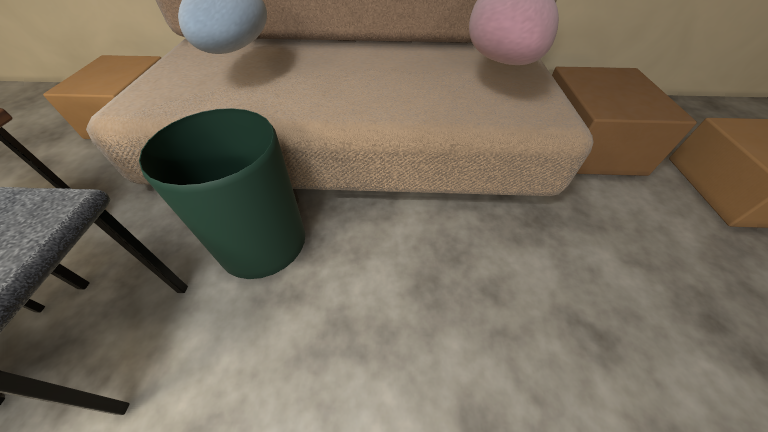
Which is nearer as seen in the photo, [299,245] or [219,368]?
[219,368]

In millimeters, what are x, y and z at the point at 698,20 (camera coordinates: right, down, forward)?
(1712, -1064, 1632)

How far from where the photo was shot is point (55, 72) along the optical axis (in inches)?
78.44

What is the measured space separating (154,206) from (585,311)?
1764 mm

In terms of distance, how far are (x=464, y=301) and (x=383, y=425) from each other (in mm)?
453

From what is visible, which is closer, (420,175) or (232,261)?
(232,261)

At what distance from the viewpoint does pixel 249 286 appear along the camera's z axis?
42.43 inches

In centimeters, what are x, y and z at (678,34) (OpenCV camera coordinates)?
(165.7, -102.1, 168.7)

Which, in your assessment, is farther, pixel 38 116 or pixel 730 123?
pixel 38 116

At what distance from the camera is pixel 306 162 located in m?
1.14

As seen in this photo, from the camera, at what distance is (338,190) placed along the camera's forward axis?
4.557ft

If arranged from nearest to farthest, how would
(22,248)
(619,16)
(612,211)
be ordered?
1. (22,248)
2. (612,211)
3. (619,16)

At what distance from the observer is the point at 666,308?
1029 mm

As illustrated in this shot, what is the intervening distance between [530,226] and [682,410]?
2.258ft

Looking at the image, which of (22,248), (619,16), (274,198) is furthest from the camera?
(619,16)

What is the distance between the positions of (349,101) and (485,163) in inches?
22.53

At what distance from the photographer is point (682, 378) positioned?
891 millimetres

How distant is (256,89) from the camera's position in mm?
1226

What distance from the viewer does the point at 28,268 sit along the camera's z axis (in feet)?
1.92

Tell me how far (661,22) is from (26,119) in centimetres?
365.2

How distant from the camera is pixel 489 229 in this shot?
1.25m

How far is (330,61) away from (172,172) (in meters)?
0.85

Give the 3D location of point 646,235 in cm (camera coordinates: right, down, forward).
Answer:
(107.6, 8.0, 122.8)
